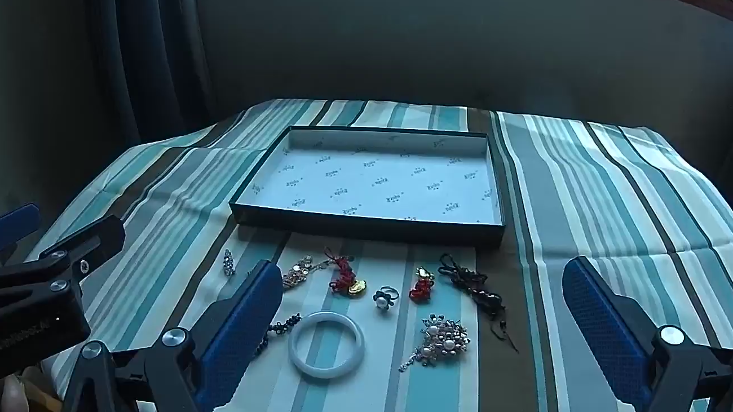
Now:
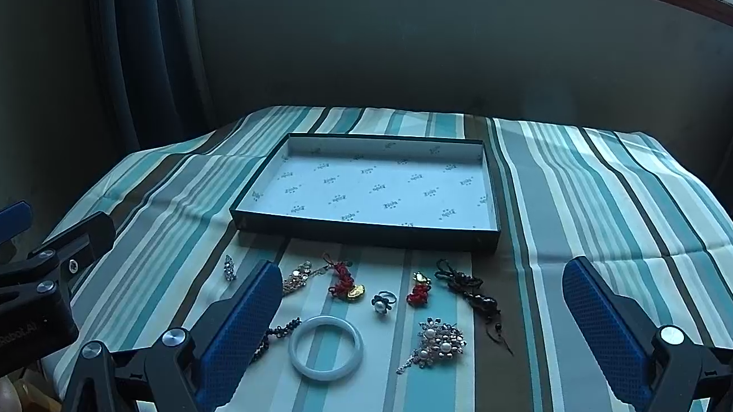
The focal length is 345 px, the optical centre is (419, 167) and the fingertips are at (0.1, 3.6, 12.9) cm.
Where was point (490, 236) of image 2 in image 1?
[494, 230]
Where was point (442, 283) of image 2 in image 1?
[445, 278]
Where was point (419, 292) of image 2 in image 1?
[422, 287]
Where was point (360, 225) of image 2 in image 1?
[362, 219]
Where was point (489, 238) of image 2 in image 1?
[493, 232]
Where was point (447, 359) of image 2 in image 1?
[450, 356]
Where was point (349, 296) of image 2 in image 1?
[350, 292]
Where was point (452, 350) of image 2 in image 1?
[455, 347]
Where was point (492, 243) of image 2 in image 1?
[496, 238]
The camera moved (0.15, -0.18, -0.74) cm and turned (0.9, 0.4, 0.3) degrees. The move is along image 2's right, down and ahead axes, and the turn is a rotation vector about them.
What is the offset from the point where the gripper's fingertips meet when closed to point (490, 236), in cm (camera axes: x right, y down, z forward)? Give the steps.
Match in image 1: (494, 230)
Lens distortion: small
With the camera's turn undone = (494, 230) rotated by (-0.9, -0.4, -0.3) degrees = (492, 235)
Disparity in x = 492 - 490 = 2 px, too small to triangulate
Depth ≈ 37.3 cm
Right of the camera ≈ 7.8 cm
Down from the camera ≈ 7.6 cm
From the fingertips = (right, down, depth) - fingertips = (7.8, 7.6, 37.3) - (0.1, 3.6, 12.9) = (7.7, 4.0, 24.4) cm
Between the fingers? no
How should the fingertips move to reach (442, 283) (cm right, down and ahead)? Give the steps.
Match in image 1: (445, 278)
Lens distortion: small
With the camera's turn undone = (445, 278) rotated by (-0.9, -0.4, -0.3) degrees = (443, 284)
Disparity in x = 443 - 442 = 1 px, too small to triangulate
Depth ≈ 35.3 cm
Right of the camera ≈ 2.4 cm
Down from the camera ≈ 12.3 cm
From the fingertips = (right, down, depth) - fingertips = (2.4, 12.3, 35.3) - (0.1, 3.6, 12.9) = (2.3, 8.7, 22.4) cm
Between the fingers? no
